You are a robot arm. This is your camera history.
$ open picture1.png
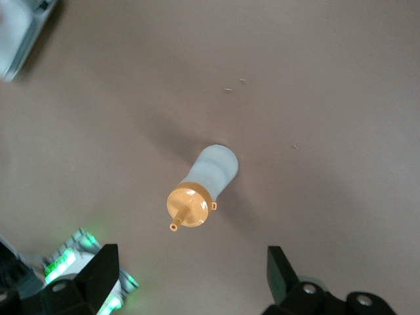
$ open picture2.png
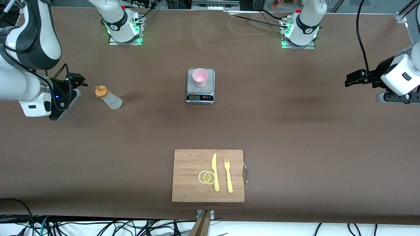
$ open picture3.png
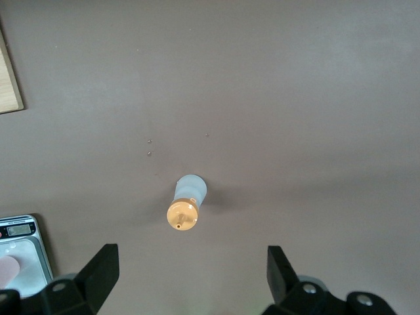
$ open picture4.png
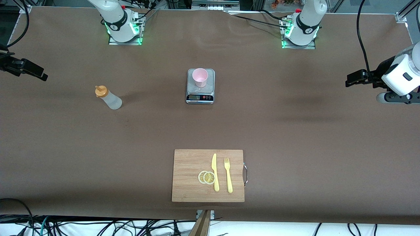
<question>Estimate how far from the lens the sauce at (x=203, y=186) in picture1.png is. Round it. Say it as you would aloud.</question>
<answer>twenty-eight centimetres</answer>
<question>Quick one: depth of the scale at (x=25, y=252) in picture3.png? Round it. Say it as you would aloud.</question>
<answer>fifty-nine centimetres</answer>
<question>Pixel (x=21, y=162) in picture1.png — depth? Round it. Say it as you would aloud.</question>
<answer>fifty-eight centimetres</answer>
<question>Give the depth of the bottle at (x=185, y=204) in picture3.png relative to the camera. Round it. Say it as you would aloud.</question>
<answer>forty-two centimetres</answer>
